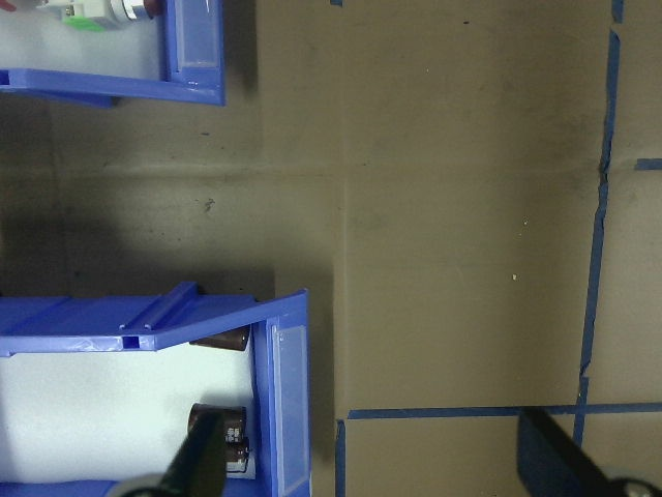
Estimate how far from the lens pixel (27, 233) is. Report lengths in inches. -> about 17.0 inches
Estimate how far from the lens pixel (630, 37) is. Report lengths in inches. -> about 16.1 inches
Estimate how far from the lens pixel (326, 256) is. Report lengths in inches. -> about 17.3 inches
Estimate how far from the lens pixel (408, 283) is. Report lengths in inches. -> about 17.6 inches
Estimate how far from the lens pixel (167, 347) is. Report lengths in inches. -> about 11.7 inches
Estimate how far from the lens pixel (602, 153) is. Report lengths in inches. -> about 16.8 inches
